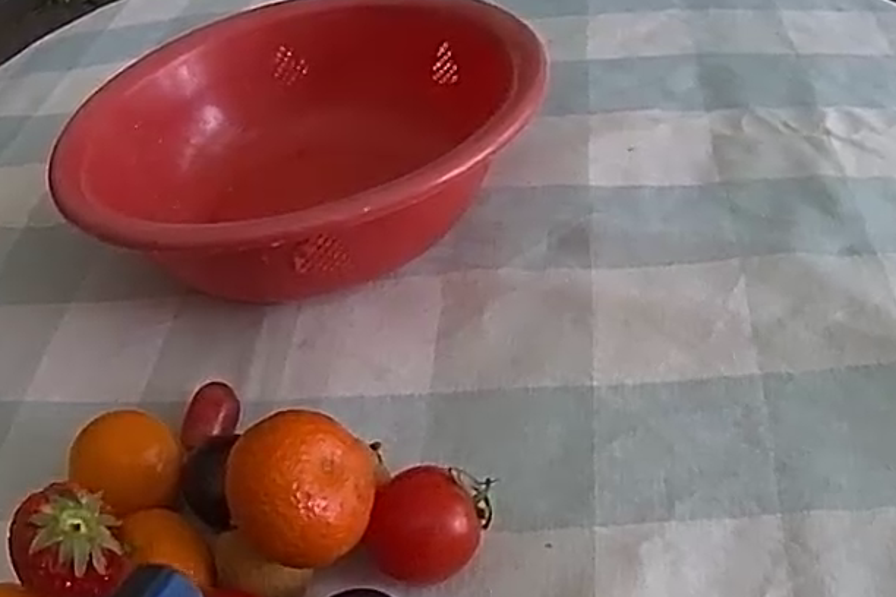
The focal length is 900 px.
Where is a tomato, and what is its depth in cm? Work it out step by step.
Position in the image: (425, 530)
Endpoints: (408, 583), (446, 468)
Apparent span = √((446 - 408)² + (583 - 468)²) = 121 px
Actual span ≈ 3.2 cm
Distance from the camera = focal length × actual span / apparent span = 900 × 3.2 / 121 = 23.8 cm
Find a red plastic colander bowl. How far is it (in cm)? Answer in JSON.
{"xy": [295, 148], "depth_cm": 39.2}
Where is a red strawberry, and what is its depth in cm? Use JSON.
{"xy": [68, 556], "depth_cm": 18.8}
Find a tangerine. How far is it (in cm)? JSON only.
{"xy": [303, 485], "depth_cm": 20.5}
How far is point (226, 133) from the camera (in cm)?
38.4
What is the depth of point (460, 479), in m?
0.239
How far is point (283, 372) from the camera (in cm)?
29.8
